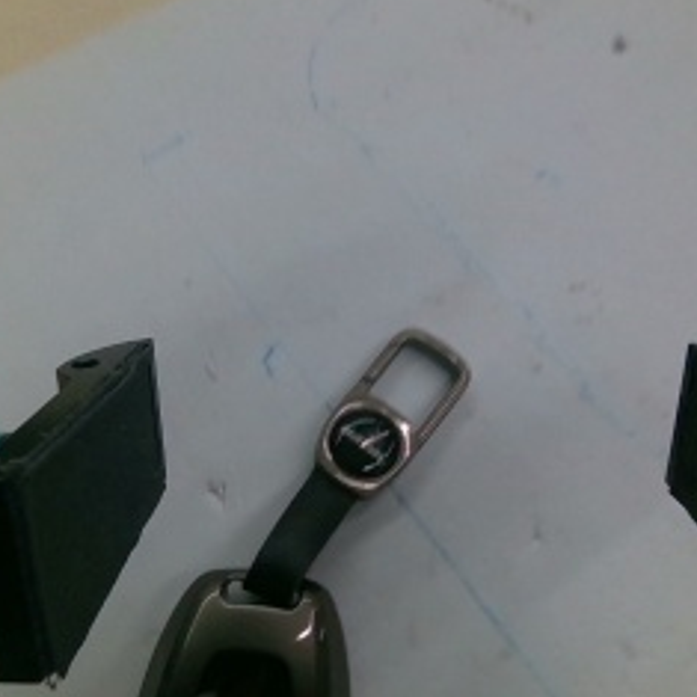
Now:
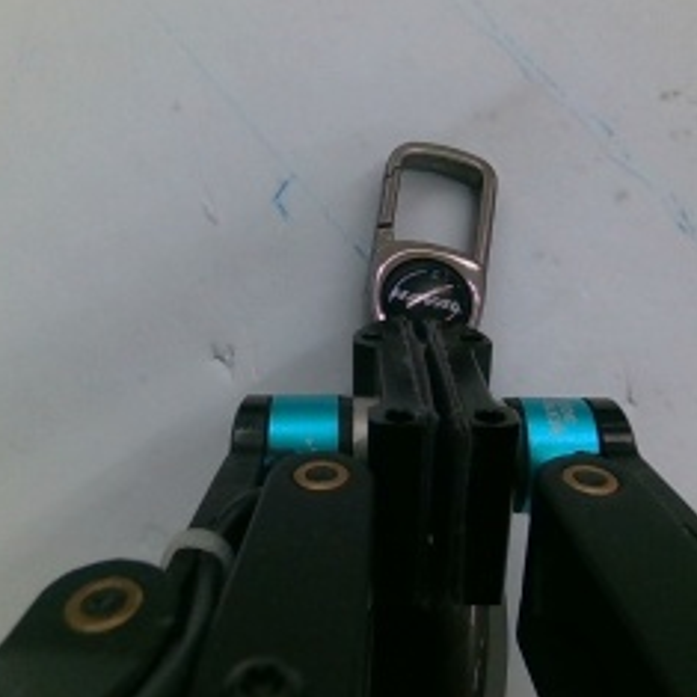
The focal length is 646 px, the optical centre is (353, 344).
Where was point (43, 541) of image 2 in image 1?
hidden
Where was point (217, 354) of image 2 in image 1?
[212, 488]
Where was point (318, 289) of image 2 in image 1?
[295, 437]
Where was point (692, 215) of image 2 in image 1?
[591, 386]
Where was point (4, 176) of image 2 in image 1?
[46, 333]
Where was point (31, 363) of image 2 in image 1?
hidden
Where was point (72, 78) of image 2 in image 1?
[105, 254]
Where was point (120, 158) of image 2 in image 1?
[140, 322]
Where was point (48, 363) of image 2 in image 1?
hidden
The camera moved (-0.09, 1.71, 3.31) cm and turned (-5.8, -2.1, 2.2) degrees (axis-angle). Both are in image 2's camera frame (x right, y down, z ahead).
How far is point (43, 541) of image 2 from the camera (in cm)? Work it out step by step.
In image 1: hidden, so can't triangulate
Depth by eye ~ 10.9 cm
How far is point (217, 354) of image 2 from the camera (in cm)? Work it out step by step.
In image 1: (212, 488)
Lens distortion: small
Without the rotation = (212, 488) rotated by (5.8, 2.1, -2.2) degrees = (243, 425)
Shift in y = 425 - 354 = 71 px
Pixels from centre = 425 - 344 = 81 px
Depth = (focal length * move down - pixels from centre * move ahead) / shift = (646 * 1.71 - 81 * 3.31) / 71 = (1104.66 - 268.11) / 71 = 836.55 / 71 = 11.8 cm
